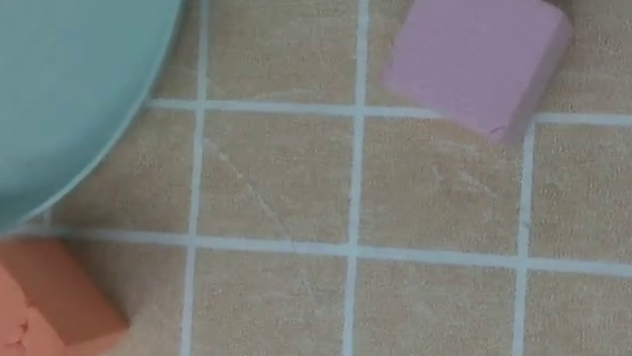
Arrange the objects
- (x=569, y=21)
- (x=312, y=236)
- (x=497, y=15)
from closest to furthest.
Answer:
1. (x=497, y=15)
2. (x=569, y=21)
3. (x=312, y=236)

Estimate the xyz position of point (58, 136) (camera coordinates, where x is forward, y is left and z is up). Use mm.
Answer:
(310, 76, 12)

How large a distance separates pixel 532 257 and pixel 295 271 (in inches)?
2.65

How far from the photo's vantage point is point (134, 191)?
0.306 meters

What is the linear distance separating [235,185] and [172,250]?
1.07 inches

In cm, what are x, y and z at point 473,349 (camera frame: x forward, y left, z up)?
(27.4, -4.3, -4.7)

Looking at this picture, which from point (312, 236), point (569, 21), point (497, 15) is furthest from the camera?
point (312, 236)

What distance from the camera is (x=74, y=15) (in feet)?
1.014

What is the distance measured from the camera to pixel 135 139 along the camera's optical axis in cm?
30.6

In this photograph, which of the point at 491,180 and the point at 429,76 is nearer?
the point at 429,76

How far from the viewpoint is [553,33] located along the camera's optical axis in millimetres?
237

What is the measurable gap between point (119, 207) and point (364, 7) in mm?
94

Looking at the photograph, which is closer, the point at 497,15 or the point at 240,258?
the point at 497,15

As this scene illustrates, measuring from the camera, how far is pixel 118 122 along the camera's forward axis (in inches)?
11.52

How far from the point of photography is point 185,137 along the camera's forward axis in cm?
30.1

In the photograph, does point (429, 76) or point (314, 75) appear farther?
point (314, 75)

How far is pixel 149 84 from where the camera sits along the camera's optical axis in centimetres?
27.8

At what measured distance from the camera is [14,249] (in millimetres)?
290

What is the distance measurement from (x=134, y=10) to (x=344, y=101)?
68 mm

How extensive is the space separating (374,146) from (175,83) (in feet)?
0.206

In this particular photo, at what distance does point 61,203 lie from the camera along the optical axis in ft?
1.027

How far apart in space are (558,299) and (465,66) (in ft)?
0.231

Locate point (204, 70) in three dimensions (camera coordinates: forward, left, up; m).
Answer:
(0.299, 0.032, 0.031)
